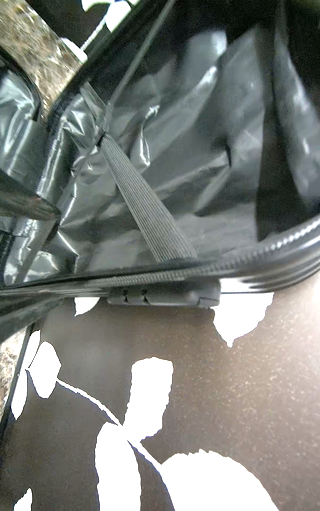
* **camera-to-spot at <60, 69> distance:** 0.482 m
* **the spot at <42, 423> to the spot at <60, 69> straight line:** 0.776 m
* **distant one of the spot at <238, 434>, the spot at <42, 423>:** the spot at <42, 423>
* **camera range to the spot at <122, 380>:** 0.207 m
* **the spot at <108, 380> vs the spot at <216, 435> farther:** the spot at <108, 380>
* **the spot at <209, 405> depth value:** 0.157 m
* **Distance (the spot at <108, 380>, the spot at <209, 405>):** 0.115 m
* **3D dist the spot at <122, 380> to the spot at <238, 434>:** 0.118 m
